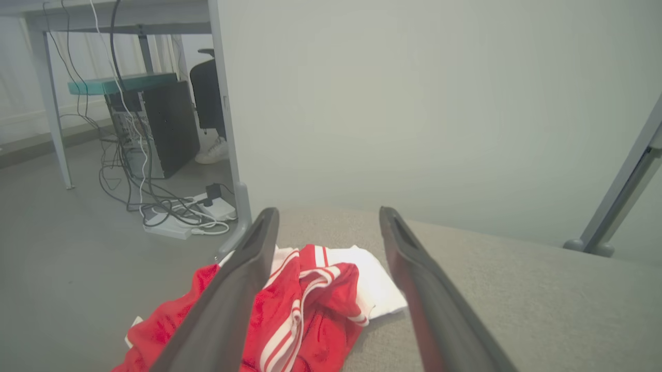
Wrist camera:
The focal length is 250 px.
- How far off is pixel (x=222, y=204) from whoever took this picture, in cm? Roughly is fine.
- about 115 centimeters
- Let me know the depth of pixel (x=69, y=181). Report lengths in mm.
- about 1225 millimeters
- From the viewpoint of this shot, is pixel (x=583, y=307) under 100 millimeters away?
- nope
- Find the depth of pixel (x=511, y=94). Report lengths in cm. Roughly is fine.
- about 53 centimeters
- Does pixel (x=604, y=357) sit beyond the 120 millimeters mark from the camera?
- yep
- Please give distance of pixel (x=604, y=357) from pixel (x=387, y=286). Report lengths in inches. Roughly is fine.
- about 8 inches
